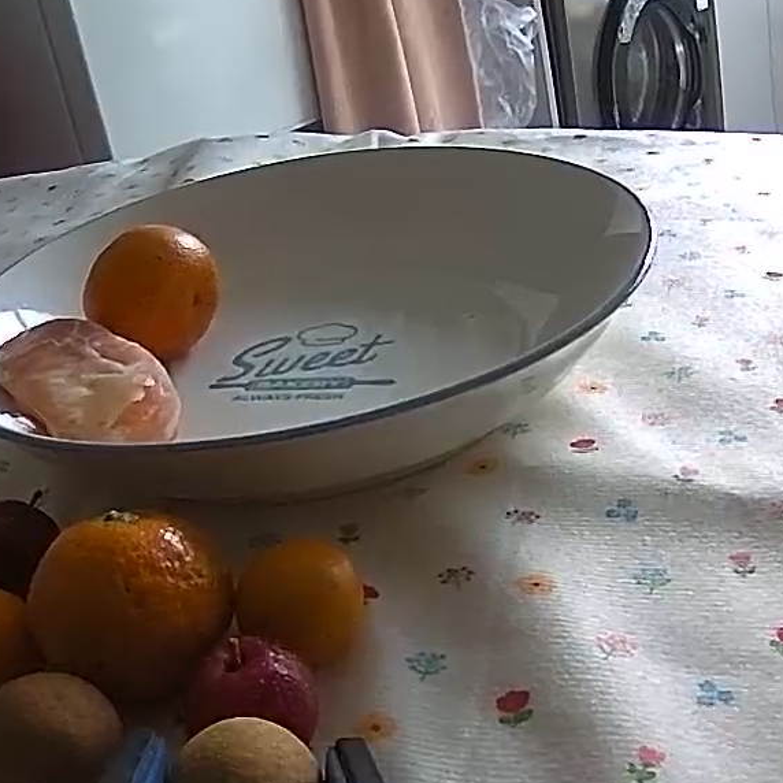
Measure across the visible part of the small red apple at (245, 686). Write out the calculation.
Actual span ≈ 2.3 cm
Edge pixels: (189, 684), (315, 690)
Span in pixels = √((315 − 189)² + (690 − 684)²) = 126 px
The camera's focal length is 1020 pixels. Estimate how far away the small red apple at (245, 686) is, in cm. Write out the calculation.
Distance = focal length × actual span / span in pixels = 1020 × 2.3 / 126 = 18.6 cm
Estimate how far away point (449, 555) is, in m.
0.220
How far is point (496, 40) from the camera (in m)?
1.388
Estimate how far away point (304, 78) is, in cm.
122.9
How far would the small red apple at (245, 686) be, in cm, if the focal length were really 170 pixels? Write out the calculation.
Distance = focal length × actual span / span in pixels = 170 × 2.3 / 126 = 3.1 cm
